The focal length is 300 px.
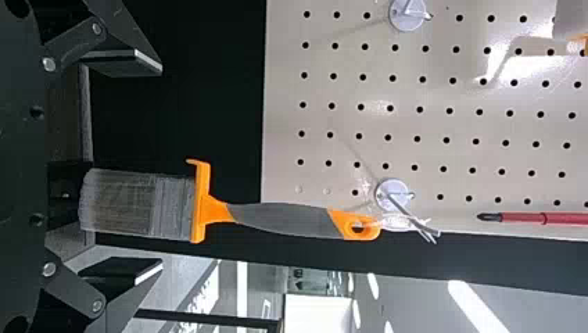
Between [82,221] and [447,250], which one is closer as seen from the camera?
[82,221]

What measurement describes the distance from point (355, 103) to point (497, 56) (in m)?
0.145

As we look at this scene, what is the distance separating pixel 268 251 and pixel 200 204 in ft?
0.584

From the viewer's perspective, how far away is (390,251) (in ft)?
1.230

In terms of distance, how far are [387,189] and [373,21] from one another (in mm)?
170

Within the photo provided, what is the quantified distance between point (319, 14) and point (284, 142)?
0.132m

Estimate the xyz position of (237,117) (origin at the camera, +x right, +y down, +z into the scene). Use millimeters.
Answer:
(-72, -56, 356)

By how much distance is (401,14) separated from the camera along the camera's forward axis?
292 millimetres

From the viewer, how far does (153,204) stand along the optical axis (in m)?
0.233

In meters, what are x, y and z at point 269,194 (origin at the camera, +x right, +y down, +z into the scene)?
(-0.031, 0.032, 0.322)

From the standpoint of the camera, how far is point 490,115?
302 mm

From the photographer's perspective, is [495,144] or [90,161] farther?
[90,161]

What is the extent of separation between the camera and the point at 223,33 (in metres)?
0.342

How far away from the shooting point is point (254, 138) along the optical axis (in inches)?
14.11

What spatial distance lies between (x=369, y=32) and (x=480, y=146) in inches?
6.37

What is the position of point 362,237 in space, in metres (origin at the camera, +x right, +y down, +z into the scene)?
(0.049, 0.056, 0.230)

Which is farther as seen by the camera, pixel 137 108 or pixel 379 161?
pixel 137 108

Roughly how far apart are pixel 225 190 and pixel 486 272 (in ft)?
1.113

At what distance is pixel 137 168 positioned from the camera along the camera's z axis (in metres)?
0.376

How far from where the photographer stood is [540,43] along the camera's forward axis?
291mm

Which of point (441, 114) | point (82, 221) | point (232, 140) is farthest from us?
point (232, 140)

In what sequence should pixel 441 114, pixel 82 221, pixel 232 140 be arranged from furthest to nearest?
pixel 232 140 → pixel 441 114 → pixel 82 221

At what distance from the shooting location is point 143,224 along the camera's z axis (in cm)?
23.4
